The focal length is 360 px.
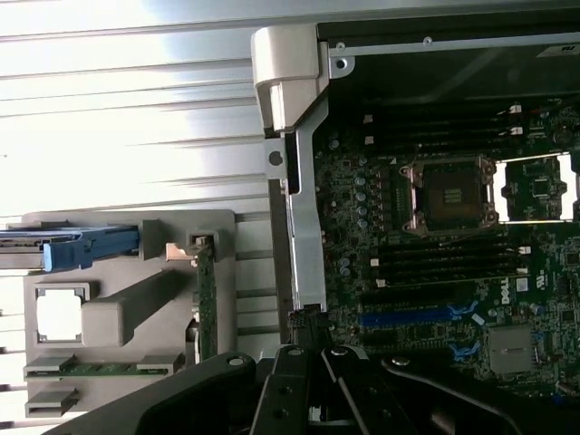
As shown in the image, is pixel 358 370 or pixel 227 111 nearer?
pixel 358 370

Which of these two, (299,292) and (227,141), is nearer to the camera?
(299,292)

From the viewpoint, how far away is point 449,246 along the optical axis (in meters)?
0.352

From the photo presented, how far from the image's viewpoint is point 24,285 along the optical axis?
0.362 metres

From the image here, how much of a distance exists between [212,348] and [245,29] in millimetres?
315

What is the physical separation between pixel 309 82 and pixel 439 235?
0.223 meters

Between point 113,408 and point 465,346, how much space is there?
0.365 m

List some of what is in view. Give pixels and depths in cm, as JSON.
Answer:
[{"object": "motherboard", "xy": [434, 271], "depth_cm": 35.2}, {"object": "holder", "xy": [118, 313], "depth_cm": 22.6}, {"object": "gpu", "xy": [207, 298], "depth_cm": 31.2}, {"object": "case wall", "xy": [304, 227], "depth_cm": 20.6}]

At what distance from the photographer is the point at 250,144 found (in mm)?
367

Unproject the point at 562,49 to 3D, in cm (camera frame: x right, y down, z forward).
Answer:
(18.6, -11.8, 24.1)

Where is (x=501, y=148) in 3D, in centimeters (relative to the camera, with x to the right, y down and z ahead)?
(21.1, -7.3, 35.0)

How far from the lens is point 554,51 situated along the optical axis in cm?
24.3

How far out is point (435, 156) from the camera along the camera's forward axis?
350 mm

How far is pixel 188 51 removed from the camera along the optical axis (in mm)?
362

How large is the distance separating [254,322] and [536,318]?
0.945 feet

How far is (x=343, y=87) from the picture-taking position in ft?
0.940

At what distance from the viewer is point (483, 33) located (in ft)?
0.674

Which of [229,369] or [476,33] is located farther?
[476,33]
